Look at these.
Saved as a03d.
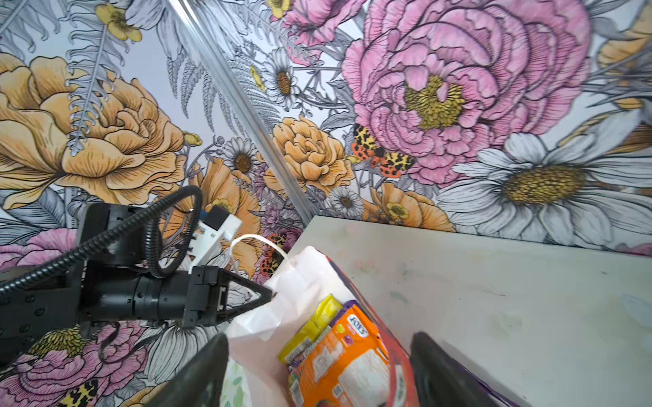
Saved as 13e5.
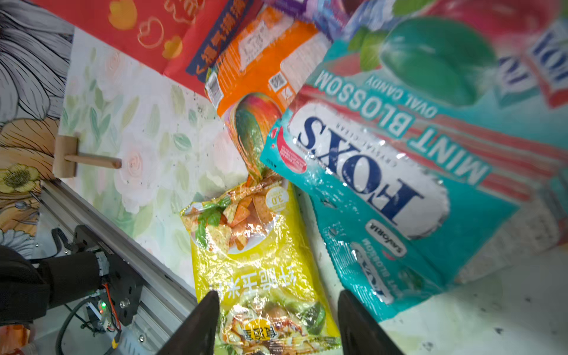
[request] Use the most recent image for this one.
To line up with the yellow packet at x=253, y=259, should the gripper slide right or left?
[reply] left
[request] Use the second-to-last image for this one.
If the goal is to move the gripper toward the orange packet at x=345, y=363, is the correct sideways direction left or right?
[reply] right
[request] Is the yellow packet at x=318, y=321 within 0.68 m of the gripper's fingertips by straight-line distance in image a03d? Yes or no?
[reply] Yes
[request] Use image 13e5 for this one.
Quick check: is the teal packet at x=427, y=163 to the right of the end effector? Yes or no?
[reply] Yes
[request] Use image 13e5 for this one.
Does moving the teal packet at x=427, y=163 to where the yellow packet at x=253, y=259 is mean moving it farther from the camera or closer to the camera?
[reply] farther
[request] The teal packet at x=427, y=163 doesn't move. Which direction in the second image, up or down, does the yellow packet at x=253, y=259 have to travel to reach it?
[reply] up
